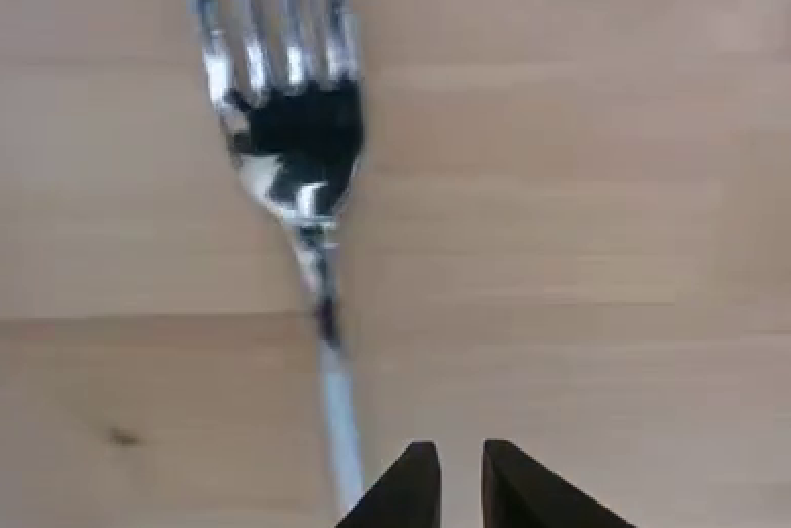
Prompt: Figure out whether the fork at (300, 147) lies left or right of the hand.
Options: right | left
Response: left

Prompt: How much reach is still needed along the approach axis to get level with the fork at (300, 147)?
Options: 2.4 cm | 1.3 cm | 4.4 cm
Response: 4.4 cm

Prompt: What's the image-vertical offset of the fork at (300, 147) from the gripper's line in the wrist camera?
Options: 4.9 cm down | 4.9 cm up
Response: 4.9 cm up

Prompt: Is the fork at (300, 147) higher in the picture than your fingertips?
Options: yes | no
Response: yes

